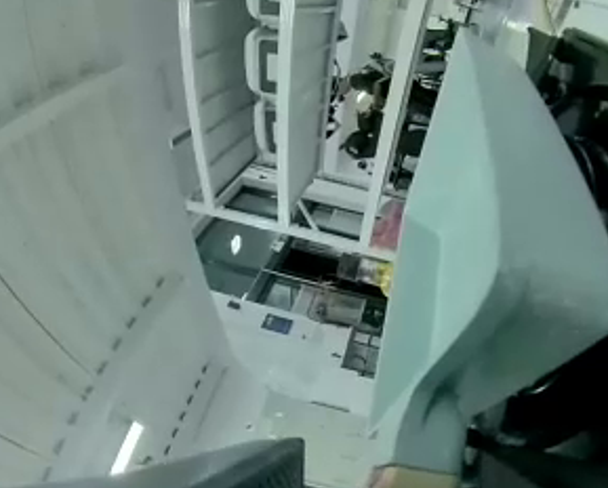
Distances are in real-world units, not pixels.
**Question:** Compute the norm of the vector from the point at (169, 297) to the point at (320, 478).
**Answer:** Approximately 280 cm.

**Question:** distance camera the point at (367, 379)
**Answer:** It's about 415 cm away.

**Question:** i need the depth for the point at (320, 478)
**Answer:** 339 cm, roughly.

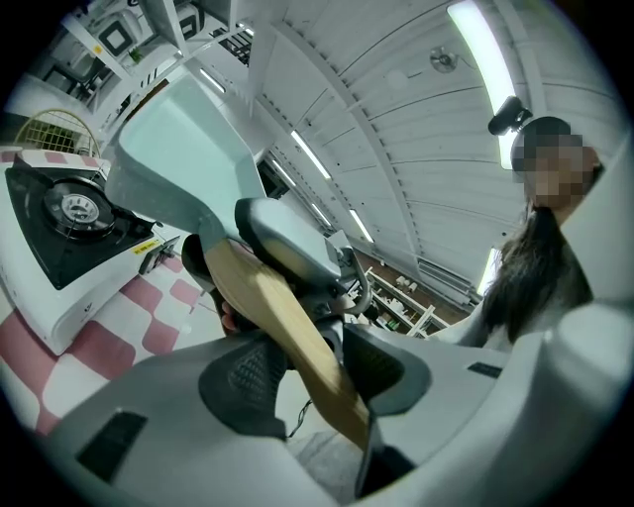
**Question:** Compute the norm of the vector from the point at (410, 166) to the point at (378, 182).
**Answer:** Approximately 82 cm.

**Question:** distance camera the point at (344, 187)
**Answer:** It's about 366 cm away.

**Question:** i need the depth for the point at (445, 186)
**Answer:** 158 cm, roughly.

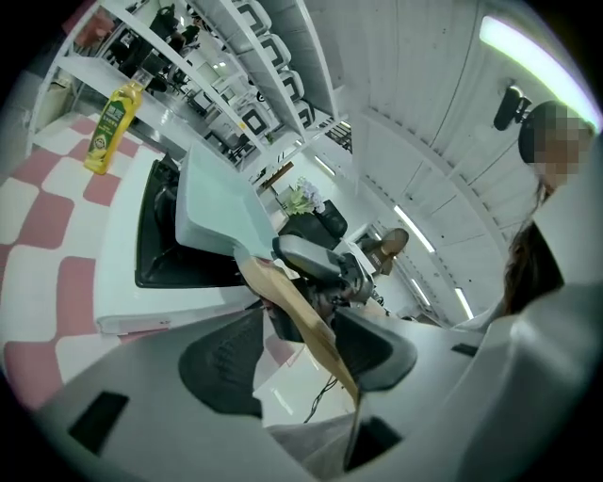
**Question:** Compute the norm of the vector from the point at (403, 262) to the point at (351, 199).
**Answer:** Approximately 278 cm.

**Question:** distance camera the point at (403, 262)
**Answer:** It's about 418 cm away.

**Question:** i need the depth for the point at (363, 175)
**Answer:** 368 cm, roughly.

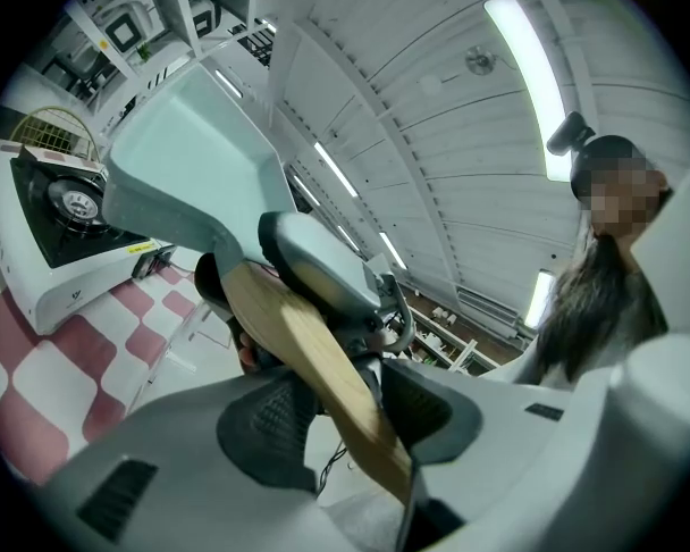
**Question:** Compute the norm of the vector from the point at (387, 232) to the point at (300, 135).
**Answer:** Approximately 306 cm.

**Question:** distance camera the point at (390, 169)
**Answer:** It's about 244 cm away.

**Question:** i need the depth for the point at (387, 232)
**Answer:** 417 cm, roughly.

